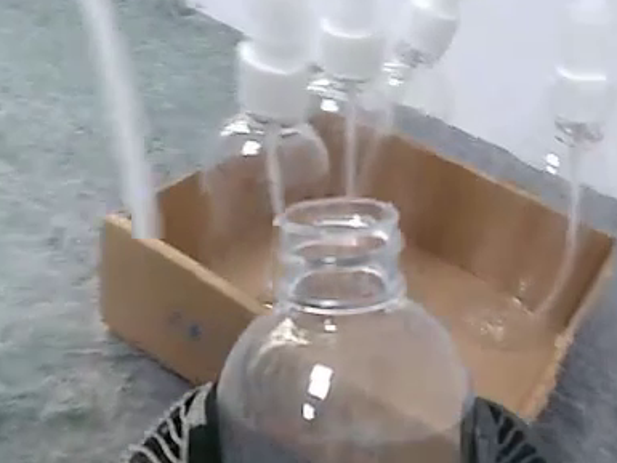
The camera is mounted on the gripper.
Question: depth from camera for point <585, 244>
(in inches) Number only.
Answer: 12.2

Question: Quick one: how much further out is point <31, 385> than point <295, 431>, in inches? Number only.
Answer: 5.9

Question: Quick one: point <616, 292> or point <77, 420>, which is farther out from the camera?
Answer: point <616, 292>

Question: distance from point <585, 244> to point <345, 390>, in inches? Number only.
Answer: 9.0

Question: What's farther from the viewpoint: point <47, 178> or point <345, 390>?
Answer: point <47, 178>

